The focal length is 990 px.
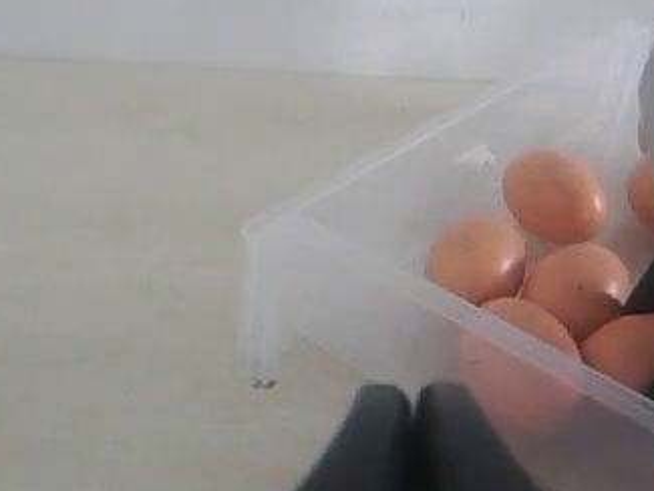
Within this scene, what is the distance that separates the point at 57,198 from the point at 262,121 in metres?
0.125

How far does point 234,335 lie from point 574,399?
0.148 meters

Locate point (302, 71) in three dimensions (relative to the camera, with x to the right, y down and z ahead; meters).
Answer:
(-0.014, -0.104, 0.594)

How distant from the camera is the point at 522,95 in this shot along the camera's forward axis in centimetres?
44.6

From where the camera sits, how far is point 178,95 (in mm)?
567

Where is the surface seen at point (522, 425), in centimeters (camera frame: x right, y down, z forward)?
(6.4, 5.9, 31.9)

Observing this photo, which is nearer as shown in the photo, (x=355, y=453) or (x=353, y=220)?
(x=355, y=453)

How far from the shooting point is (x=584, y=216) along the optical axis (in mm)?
422

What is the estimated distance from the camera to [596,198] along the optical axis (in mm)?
425

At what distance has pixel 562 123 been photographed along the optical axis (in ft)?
1.639

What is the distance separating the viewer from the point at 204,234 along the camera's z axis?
0.448 metres

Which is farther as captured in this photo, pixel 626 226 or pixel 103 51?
pixel 103 51

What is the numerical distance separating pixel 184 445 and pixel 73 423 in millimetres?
39

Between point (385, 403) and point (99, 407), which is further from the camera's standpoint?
point (99, 407)

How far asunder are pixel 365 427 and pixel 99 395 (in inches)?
10.74

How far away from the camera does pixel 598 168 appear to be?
0.499m

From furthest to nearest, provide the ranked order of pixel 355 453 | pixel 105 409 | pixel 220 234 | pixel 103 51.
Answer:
pixel 103 51, pixel 220 234, pixel 105 409, pixel 355 453

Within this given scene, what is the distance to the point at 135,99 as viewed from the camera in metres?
0.560

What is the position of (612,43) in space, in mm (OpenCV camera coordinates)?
(148, -105, 503)

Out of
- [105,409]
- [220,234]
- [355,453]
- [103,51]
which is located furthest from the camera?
[103,51]

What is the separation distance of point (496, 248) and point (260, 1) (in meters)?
0.245

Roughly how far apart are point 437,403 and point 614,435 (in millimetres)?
198

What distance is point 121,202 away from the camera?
18.44 inches
